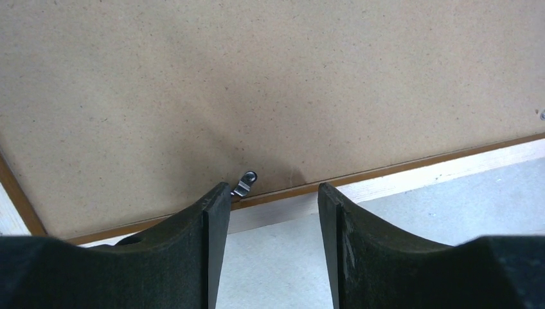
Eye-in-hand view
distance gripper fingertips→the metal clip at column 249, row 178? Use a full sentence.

The straight-line distance between the gripper tips and the metal clip at column 249, row 178 is 0.021 m.

